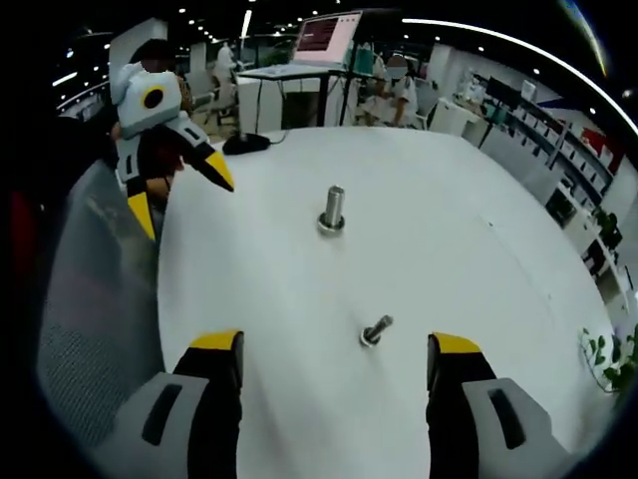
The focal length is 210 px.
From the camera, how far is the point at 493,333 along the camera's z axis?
20.0 cm

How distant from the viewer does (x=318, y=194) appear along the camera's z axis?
337mm

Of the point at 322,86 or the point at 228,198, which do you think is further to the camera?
the point at 322,86

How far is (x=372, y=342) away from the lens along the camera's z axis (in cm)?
18.6

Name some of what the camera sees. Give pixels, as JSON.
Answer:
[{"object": "monitor", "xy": [324, 33]}]

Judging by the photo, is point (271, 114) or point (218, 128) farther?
point (218, 128)

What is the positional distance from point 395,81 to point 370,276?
225.5 centimetres

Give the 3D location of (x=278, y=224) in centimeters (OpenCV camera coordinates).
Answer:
(-6.6, -2.7, 28.5)

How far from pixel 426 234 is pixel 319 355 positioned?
0.238 meters

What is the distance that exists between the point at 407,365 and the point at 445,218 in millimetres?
271

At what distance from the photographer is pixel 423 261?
0.269 metres

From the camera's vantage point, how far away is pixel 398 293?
0.234m

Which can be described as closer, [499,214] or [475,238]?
[475,238]

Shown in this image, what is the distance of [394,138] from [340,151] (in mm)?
241

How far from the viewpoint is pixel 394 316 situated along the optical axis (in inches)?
8.43

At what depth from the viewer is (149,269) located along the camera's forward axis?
0.208 meters

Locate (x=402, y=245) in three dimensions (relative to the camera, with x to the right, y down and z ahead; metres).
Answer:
(0.106, 0.003, 0.283)

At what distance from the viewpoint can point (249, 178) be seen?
0.352m
